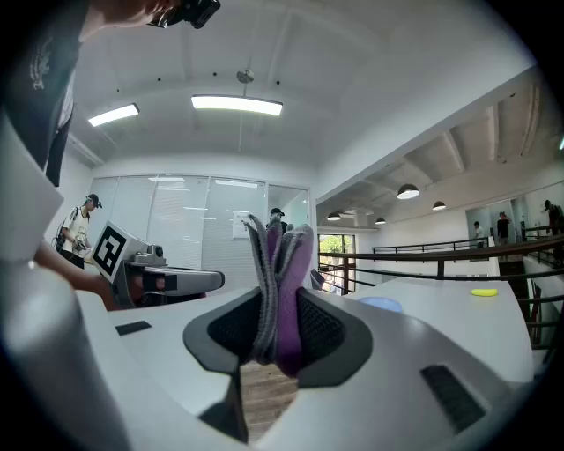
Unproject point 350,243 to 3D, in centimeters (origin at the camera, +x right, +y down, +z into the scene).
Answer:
(403.0, 125.0, 750.1)

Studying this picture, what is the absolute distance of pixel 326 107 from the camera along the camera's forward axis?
206.1cm

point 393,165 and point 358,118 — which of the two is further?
point 393,165

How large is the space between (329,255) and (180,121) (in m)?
4.39

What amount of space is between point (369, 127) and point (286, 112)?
1.64 meters

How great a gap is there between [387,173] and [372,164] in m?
3.74

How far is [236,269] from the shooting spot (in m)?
2.24

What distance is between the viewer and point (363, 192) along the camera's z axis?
18.086 ft

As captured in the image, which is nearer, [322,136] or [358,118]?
[358,118]

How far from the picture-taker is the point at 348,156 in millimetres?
2020

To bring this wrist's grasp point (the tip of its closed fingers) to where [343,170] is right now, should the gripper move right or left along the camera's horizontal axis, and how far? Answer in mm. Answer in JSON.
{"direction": "right", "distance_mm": 1062}

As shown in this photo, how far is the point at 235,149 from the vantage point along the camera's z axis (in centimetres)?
257.7

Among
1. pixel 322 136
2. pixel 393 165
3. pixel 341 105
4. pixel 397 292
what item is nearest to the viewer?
pixel 397 292

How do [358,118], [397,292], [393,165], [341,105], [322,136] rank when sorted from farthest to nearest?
[393,165] → [322,136] → [341,105] → [358,118] → [397,292]

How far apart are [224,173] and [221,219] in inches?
37.26

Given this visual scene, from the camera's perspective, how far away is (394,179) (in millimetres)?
4255

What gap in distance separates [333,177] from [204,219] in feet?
8.28

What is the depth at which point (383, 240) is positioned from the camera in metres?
6.68

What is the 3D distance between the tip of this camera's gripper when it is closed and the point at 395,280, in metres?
1.45

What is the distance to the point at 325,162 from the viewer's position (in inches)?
106.17

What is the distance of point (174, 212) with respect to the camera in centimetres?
205.6

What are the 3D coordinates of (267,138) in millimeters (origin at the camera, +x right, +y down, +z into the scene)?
(-375, -1984, 2827)

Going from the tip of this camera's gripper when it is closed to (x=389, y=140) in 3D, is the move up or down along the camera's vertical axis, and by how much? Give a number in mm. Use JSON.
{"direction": "up", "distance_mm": 1087}

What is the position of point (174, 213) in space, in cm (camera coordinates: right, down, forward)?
(-201.2, -17.0, 205.1)

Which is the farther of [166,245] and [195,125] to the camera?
[195,125]

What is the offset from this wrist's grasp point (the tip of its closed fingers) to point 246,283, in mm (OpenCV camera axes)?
(-665, 1042, 2143)

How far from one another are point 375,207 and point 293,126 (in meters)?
6.70
